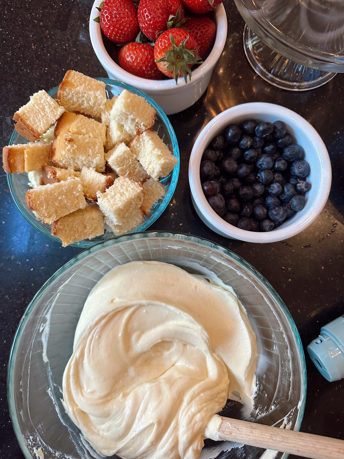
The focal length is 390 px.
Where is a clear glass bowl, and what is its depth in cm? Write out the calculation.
Position in the image: (166, 181)
Edges: (19, 210), (175, 134)
Apparent size = sqrt((175 - 19)^2 + (210 - 134)^2) = 174 px
True size ≈ 13.8 cm
Depth = focal length * true size / apparent size = 390 * 13.8 / 174 = 30.9 cm
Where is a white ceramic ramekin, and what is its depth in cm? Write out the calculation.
Position in the image: (298, 137)
Edges: (188, 175), (330, 168)
Apparent size = sqrt((330 - 188)^2 + (175 - 168)^2) = 142 px
True size ≈ 11.2 cm
Depth = focal length * true size / apparent size = 390 * 11.2 / 142 = 30.8 cm
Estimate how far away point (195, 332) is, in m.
0.269
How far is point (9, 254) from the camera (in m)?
0.349
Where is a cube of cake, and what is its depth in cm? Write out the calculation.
Position in the image: (56, 199)
Edges: (27, 205), (83, 193)
Apparent size = sqrt((83 - 27)^2 + (205 - 193)^2) = 57 px
True size ≈ 4.0 cm
Depth = focal length * true size / apparent size = 390 * 4.0 / 57 = 27.4 cm
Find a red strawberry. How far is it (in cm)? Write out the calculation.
Position in the image: (176, 53)
Edges: (173, 28), (177, 83)
Apparent size = sqrt((177 - 173)^2 + (83 - 28)^2) = 55 px
True size ≈ 4.0 cm
Depth = focal length * true size / apparent size = 390 * 4.0 / 55 = 28.4 cm
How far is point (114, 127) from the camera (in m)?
0.302
